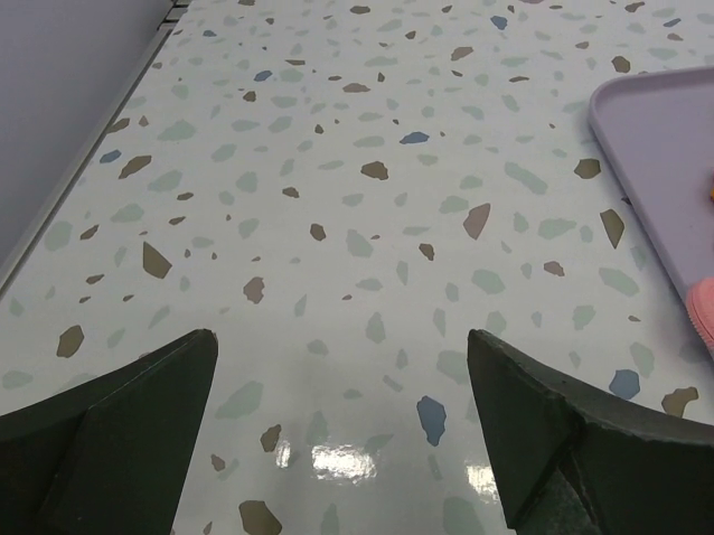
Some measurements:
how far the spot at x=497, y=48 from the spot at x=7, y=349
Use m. 0.386
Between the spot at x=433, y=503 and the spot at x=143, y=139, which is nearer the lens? spot at x=433, y=503
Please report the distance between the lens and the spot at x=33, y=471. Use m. 0.067
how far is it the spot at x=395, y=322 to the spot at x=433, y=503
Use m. 0.083
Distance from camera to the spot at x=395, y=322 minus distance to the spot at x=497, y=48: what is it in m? -0.118
